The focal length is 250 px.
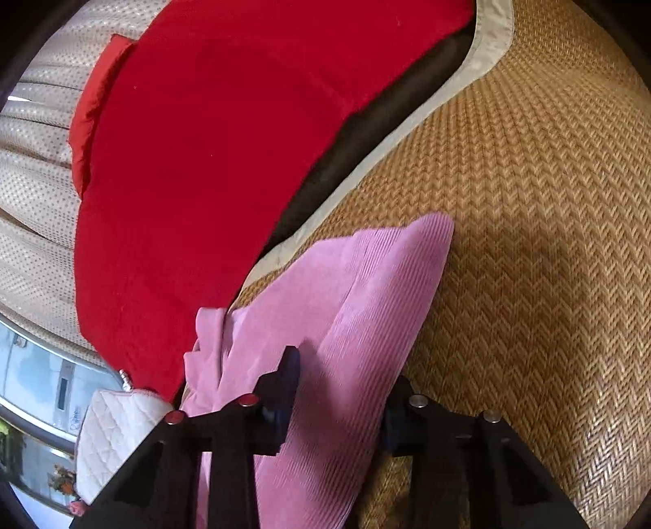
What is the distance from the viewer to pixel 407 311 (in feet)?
0.342

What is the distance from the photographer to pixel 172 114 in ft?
0.914

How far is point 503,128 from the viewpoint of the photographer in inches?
5.03

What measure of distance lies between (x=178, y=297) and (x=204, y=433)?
1.432 ft

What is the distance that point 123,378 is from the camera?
657 mm

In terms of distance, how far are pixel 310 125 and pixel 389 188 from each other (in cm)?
13.6

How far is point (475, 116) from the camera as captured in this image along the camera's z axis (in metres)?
0.154

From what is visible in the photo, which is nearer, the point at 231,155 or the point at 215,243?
the point at 231,155

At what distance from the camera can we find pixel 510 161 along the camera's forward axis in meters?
0.119

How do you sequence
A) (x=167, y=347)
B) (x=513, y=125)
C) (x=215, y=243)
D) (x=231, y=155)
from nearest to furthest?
(x=513, y=125)
(x=231, y=155)
(x=215, y=243)
(x=167, y=347)

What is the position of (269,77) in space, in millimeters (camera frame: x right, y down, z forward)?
(-76, -267, 234)

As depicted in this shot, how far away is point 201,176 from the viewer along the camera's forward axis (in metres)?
0.316

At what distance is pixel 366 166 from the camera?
258 mm

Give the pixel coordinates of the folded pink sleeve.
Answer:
[358, 305]

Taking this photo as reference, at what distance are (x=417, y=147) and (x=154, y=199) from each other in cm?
42.7

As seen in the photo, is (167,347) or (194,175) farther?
(167,347)

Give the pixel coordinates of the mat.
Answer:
(529, 244)

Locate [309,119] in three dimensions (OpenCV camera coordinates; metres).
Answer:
(-0.023, -0.198, 0.252)

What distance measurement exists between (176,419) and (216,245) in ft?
1.097
